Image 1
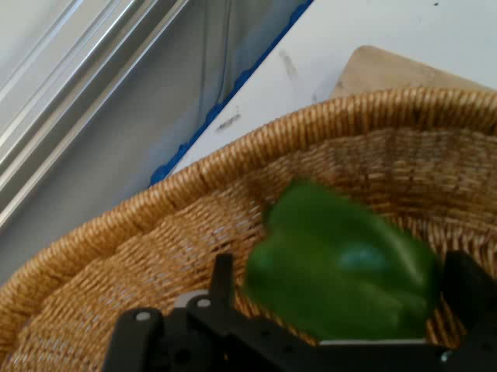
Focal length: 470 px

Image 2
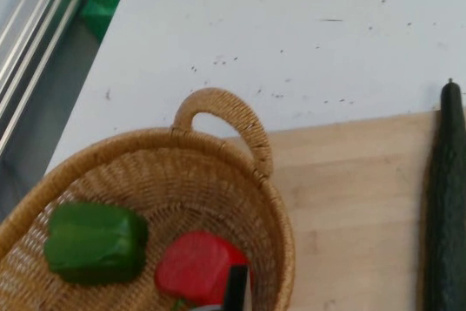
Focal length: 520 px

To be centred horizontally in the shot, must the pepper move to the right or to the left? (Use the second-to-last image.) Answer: left
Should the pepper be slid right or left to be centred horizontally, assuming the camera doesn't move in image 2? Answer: right
